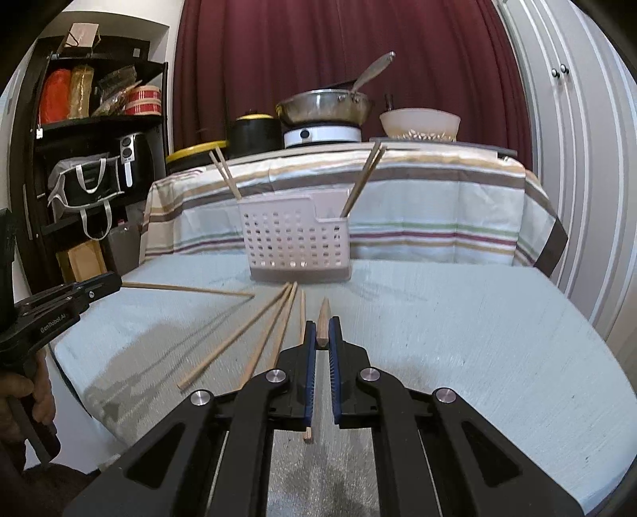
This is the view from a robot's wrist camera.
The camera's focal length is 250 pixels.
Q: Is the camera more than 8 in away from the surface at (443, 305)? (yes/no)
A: yes
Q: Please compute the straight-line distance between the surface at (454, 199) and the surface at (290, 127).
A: Just about 21.2 in.
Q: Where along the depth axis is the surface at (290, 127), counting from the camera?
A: Close to 26.8 in.
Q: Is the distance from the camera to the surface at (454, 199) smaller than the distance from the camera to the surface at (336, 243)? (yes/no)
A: no
